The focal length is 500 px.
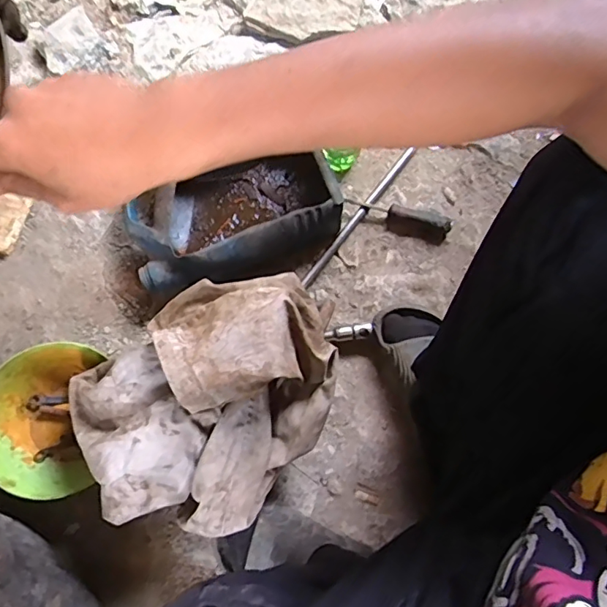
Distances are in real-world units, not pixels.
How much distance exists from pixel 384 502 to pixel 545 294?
43.9cm

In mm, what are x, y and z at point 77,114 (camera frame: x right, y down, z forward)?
(-127, -107, 279)

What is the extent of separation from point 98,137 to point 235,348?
0.300 metres

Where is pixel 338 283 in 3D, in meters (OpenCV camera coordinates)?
(0.055, -0.031, 0.766)

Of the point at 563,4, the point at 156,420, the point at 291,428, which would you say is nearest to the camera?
the point at 563,4

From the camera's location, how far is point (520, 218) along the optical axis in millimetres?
349

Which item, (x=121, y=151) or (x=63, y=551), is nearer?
(x=121, y=151)

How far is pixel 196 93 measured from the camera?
0.278 meters

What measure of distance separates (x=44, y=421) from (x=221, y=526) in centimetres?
31.4

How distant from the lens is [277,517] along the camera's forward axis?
617 millimetres

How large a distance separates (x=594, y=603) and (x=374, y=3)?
0.975m

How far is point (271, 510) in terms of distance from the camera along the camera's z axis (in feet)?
2.052

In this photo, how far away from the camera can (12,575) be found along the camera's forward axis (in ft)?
1.660

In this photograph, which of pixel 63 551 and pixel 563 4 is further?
pixel 63 551

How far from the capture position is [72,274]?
77.1 cm

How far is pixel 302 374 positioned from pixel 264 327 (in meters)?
0.086

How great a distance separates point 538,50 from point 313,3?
28.84 inches

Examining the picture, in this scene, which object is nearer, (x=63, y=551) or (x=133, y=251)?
(x=63, y=551)

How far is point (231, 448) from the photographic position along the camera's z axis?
1.859 feet

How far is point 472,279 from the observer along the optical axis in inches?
16.48

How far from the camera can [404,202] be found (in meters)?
0.799

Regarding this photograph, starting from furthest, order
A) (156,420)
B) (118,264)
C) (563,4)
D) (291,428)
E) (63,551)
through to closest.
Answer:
1. (118,264)
2. (63,551)
3. (291,428)
4. (156,420)
5. (563,4)

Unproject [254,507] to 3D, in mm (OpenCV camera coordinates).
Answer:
(-59, 244, 590)
